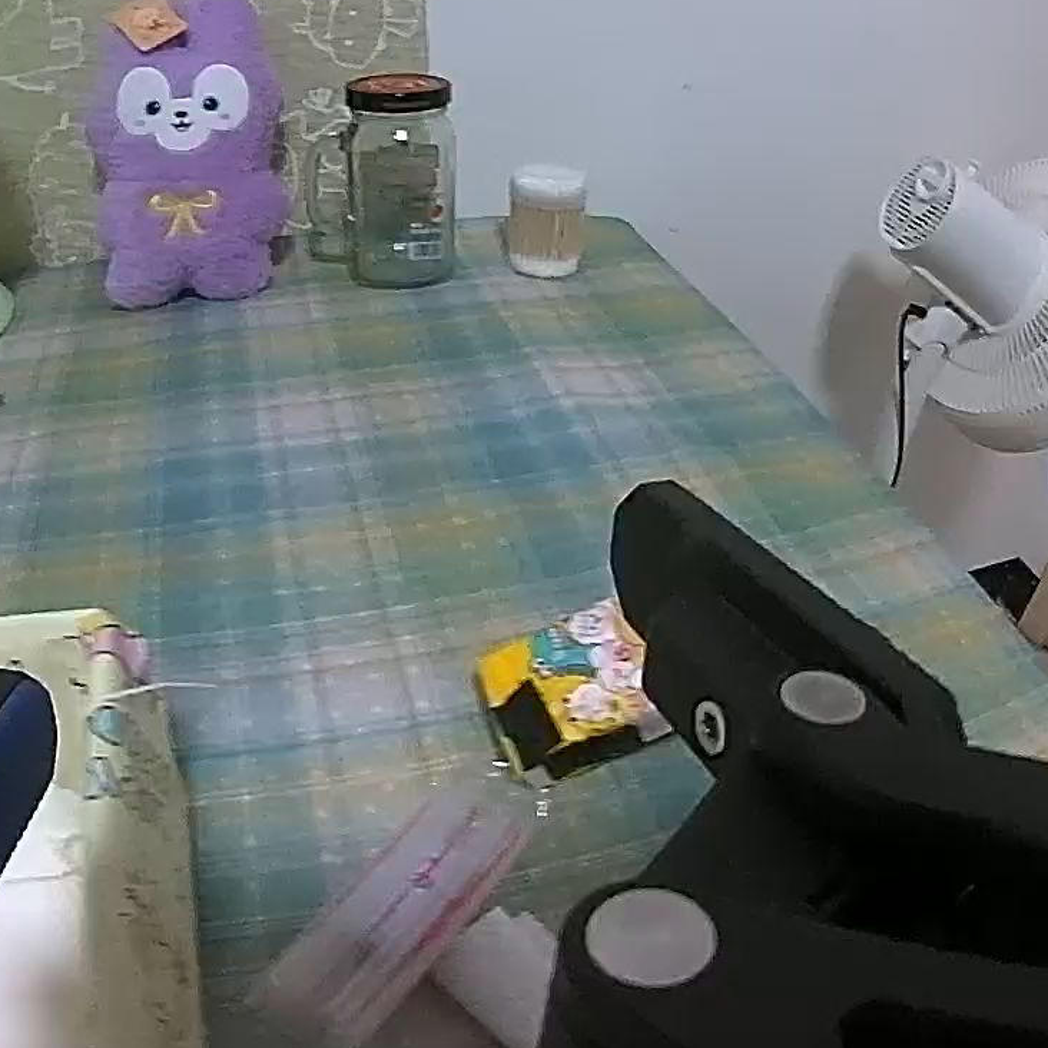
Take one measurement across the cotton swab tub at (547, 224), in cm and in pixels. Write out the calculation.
Physical size ≈ 8.3 cm
Edge pixels: (541, 279), (548, 165)
Apparent size = √((548 - 541)² + (279 - 165)²) = 114 px
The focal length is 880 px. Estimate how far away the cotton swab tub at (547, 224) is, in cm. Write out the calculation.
Depth = focal length × physical size / apparent size = 880 × 8.3 / 114 = 64.1 cm
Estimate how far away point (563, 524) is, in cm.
40.1
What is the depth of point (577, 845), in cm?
26.5
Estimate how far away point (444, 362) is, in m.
0.528
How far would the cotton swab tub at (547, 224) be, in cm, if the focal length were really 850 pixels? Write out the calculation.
Depth = focal length × physical size / apparent size = 850 × 8.3 / 114 = 61.9 cm
